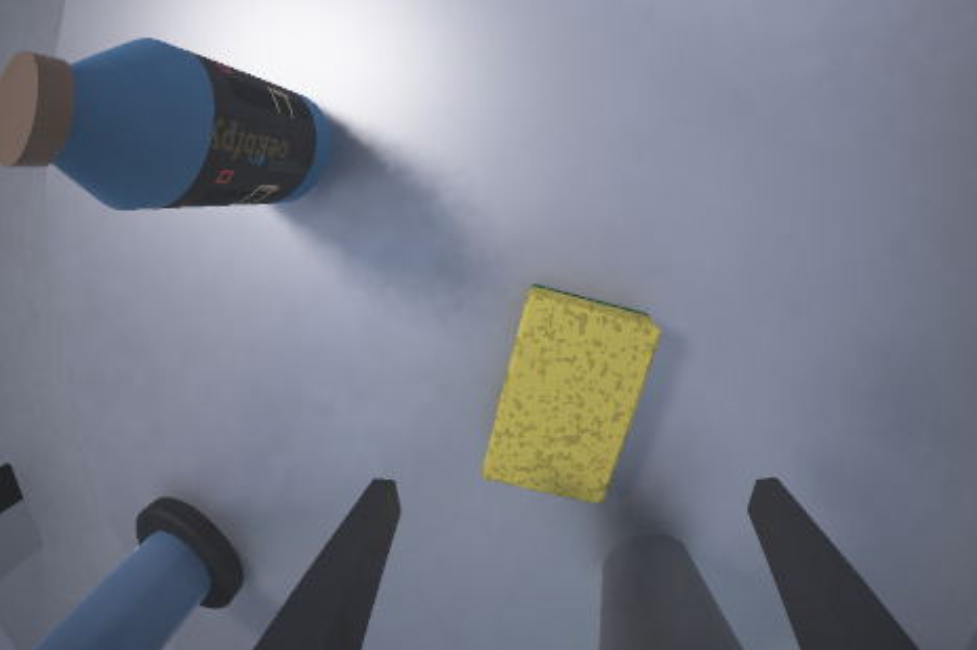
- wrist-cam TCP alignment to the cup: right: 3.7 centimetres; down: 8.4 centimetres
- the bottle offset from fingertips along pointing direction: 0.5 centimetres
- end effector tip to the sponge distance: 6.9 centimetres
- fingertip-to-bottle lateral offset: left: 12.0 centimetres
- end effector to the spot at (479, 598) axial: 7.4 centimetres
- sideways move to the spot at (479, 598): left: 5.2 centimetres
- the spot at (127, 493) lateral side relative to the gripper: left
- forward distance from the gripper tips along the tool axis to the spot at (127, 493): 8.1 centimetres
